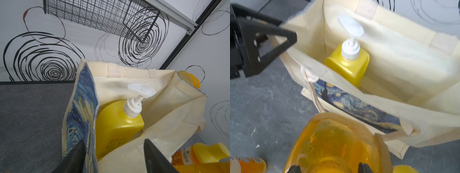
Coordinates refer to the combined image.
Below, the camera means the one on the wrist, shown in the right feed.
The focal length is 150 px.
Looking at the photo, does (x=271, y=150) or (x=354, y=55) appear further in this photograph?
(x=271, y=150)

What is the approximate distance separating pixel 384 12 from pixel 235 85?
0.514 m

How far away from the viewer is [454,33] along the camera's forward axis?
0.551 m

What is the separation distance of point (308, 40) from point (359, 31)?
12.7 centimetres

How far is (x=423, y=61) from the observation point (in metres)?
0.307

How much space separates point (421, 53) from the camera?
299 millimetres

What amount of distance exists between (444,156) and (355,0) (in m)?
0.458

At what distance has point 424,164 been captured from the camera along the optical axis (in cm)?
44.6

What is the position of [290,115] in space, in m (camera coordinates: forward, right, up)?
(0.463, -0.179, -0.086)

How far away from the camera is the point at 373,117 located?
1.148 ft

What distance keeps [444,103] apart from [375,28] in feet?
0.601

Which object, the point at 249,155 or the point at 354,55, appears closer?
the point at 354,55

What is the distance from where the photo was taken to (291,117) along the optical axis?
460 mm

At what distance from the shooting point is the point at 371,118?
0.353 m

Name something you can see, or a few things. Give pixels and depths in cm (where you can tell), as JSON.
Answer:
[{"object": "boxy canvas bag", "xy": [420, 74], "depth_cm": 33.4}, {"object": "clear amber bottle", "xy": [334, 139]}]

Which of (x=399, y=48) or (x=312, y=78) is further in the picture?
(x=399, y=48)

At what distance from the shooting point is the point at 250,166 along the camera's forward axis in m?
0.311

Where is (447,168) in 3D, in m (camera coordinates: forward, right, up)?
(0.447, 0.279, -0.210)
